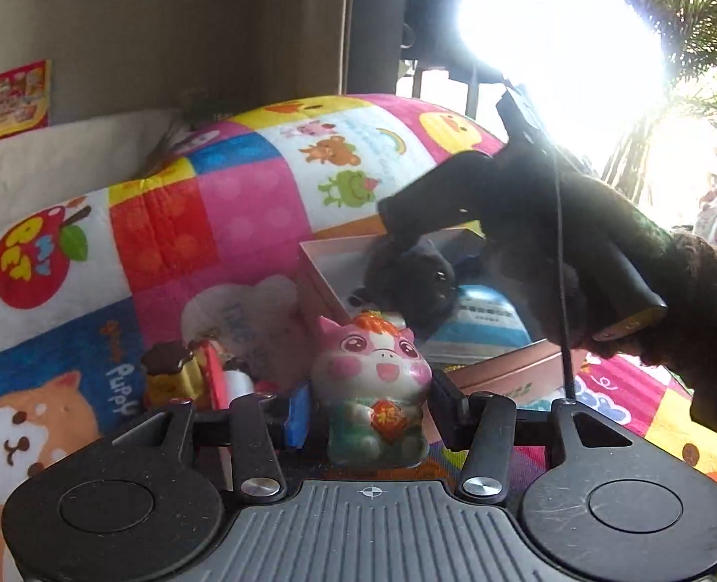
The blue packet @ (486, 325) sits 29.1 cm from the camera.
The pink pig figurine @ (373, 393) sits 11.8 cm from the camera.
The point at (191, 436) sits 8.1 cm from the camera.
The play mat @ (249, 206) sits 36.9 cm from the camera.
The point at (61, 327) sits 29.0 cm from the camera.
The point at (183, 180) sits 34.9 cm from the camera.
